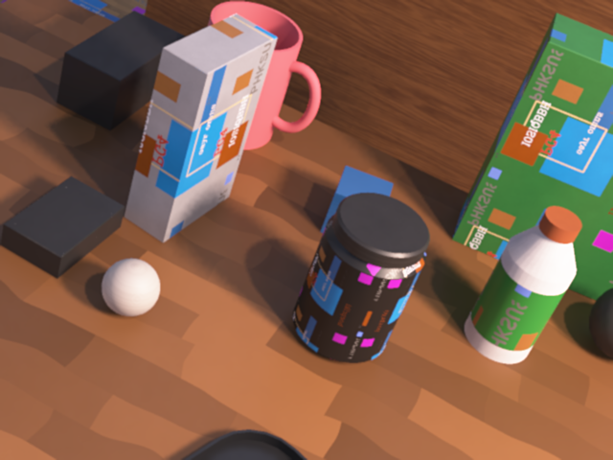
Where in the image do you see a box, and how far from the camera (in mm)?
(114, 70), 936 mm

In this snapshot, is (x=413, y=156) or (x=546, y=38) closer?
(x=546, y=38)

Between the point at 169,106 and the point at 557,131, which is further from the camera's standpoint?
the point at 557,131

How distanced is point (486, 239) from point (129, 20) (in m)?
0.397

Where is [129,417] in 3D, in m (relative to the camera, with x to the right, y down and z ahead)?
(-0.120, 0.128, 0.718)

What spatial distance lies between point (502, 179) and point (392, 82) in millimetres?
478

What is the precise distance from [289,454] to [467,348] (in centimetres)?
21.4

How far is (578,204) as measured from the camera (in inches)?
36.39

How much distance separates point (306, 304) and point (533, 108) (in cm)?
26.2

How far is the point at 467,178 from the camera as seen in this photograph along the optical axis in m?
1.412

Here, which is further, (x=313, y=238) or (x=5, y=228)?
(x=313, y=238)

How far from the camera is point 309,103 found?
972mm

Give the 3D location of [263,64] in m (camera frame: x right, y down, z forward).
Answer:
(-0.034, -0.132, 0.842)

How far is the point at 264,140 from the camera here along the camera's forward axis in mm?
1009

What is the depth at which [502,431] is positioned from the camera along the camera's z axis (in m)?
0.809

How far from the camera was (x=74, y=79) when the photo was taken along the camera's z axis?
947mm

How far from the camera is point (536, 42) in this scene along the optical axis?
4.203ft

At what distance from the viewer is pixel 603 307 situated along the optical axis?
0.890m
